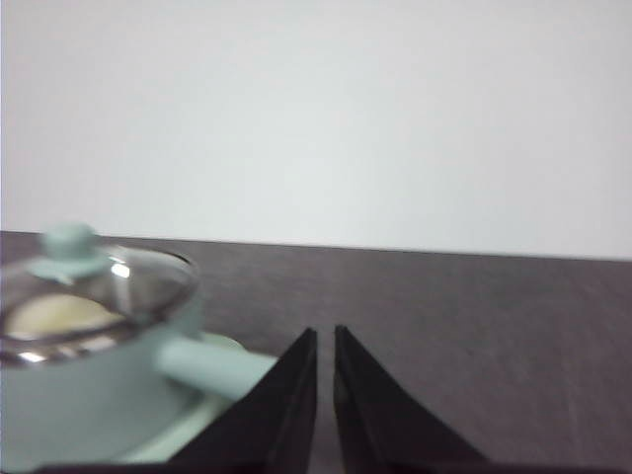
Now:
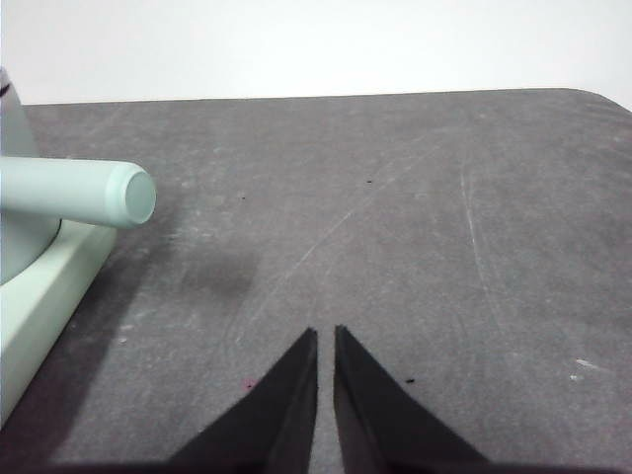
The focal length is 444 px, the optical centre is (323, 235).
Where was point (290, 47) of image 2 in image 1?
[400, 208]
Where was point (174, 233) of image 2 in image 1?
hidden
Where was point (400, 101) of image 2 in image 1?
[502, 262]
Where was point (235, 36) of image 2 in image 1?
[353, 196]
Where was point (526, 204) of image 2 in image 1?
out of view
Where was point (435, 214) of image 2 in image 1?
[537, 403]
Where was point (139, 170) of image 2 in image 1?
hidden
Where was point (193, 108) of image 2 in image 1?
[309, 253]
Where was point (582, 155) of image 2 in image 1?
out of view
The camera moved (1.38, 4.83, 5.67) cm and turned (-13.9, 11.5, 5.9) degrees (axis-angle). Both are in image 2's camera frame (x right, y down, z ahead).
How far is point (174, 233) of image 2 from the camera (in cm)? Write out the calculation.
In image 1: hidden, so can't triangulate
Estimated depth: about 37.8 cm
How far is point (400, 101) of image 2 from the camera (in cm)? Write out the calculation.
In image 1: (502, 262)
Lens distortion: small
With the camera's turn undone = (502, 262) rotated by (13.9, -11.5, -5.9) degrees = (403, 141)
Shift in y = 141 - 101 = 40 px
Pixels from centre = 141 - 235 = -94 px
Depth = (focal length * move down - pixels from centre * move ahead) / shift = (444 * 4.83 - (-94) * 5.67) / 40 = (2144.52 - (-532.98)) / 40 = 2677.5 / 40 = 66.9 cm
